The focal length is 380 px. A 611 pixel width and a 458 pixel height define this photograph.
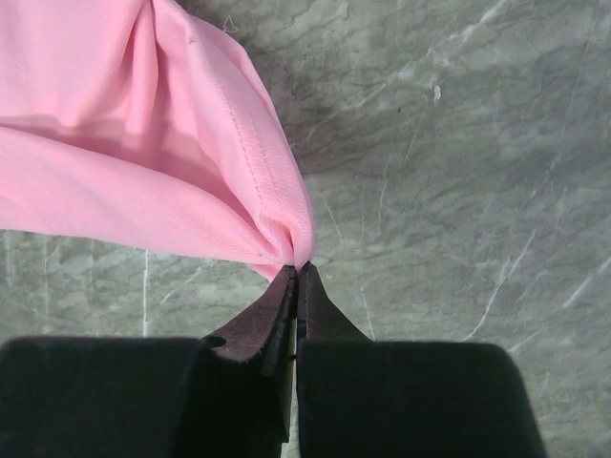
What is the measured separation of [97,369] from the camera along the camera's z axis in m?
0.032

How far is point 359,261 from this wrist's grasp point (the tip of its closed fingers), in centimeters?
9.7

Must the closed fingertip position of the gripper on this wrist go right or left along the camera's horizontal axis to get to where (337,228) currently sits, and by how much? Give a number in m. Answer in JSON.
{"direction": "right", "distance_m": 0.020}

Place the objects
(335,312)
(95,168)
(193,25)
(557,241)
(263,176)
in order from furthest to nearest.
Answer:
(557,241)
(95,168)
(193,25)
(263,176)
(335,312)

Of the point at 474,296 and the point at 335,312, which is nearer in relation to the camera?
the point at 335,312

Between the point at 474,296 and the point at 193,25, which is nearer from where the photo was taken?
the point at 193,25

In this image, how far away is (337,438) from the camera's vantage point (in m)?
0.029

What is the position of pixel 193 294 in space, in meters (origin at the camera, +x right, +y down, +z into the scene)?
(-0.084, 0.047, 0.263)

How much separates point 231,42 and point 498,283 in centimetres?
21.0

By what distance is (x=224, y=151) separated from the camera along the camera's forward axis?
17.8 centimetres

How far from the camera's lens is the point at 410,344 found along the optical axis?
0.034 meters

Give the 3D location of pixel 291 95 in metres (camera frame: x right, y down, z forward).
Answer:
(-0.012, -0.074, 0.210)

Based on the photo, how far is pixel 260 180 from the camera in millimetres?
158

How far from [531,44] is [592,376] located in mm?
217

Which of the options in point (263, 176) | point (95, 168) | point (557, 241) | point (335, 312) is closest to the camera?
point (335, 312)

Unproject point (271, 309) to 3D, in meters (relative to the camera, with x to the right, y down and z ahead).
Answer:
(-0.011, 0.021, 0.096)

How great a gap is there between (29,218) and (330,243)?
7.34 inches

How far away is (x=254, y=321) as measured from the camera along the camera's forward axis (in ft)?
0.291

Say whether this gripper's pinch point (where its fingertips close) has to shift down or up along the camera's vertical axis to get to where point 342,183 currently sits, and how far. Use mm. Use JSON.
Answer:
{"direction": "up", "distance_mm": 45}

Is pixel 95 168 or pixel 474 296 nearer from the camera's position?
pixel 95 168

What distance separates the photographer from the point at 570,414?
0.262 meters

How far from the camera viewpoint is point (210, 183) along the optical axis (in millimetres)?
201

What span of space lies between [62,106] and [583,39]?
0.907 ft

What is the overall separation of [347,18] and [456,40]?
58mm

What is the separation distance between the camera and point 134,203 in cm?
20.2

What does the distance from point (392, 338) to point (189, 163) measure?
17.3cm

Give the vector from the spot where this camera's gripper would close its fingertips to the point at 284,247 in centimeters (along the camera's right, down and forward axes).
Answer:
(-0.7, -1.0, 0.8)
